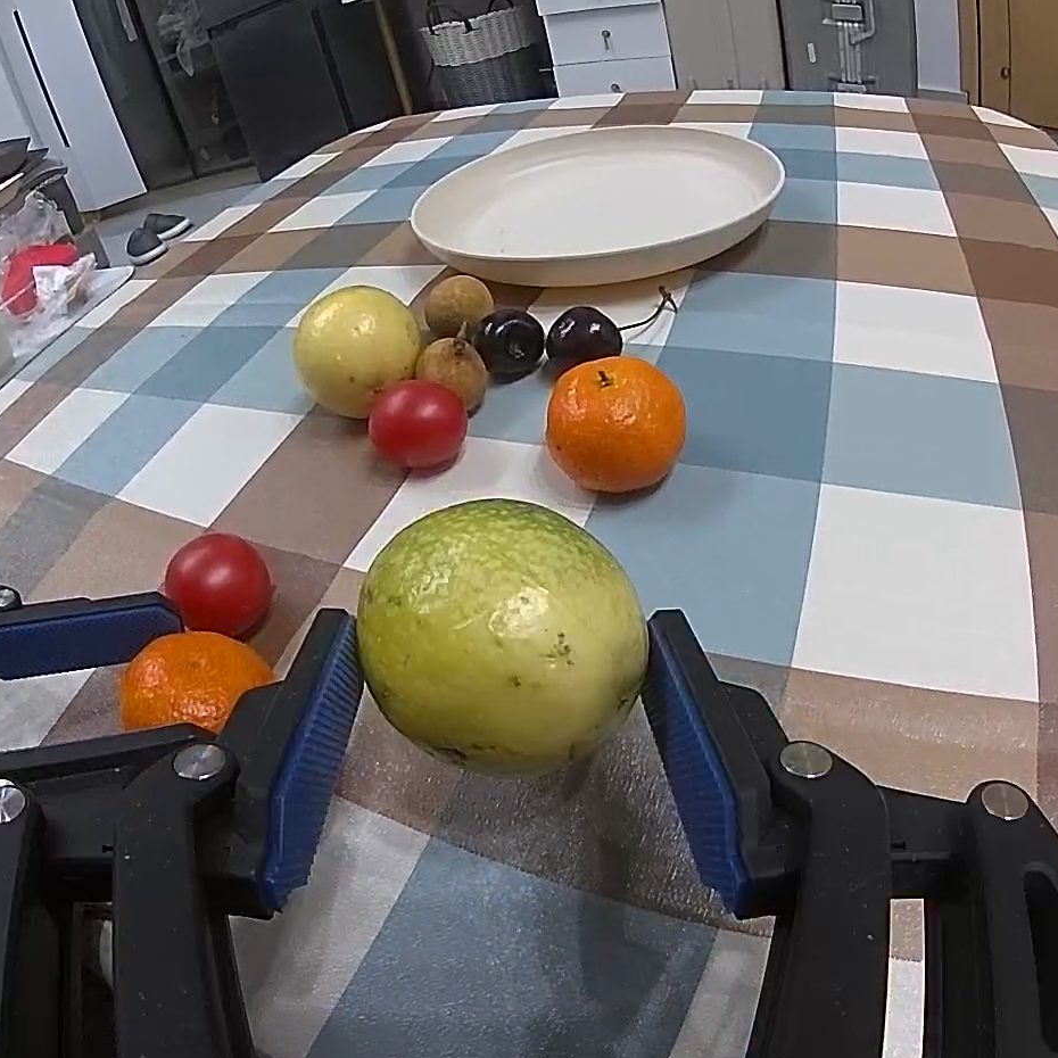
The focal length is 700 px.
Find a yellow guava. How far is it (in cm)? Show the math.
Position in the image: (355, 349)
Edge pixels: (306, 391), (404, 302)
Size in the image = √((404 - 306)² + (391 - 302)²) = 132 px
Real size ≈ 5.4 cm
Distance = focal length · real size / size in the image = 700 · 5.4 / 132 = 28.6 cm
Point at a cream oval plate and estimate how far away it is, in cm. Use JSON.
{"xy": [598, 201], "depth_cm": 42.5}
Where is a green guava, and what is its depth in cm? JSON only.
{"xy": [503, 651], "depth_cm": 10.6}
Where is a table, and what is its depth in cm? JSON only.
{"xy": [182, 363], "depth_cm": 39.1}
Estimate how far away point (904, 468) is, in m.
0.213
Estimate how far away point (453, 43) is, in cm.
204.6
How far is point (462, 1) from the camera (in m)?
2.149
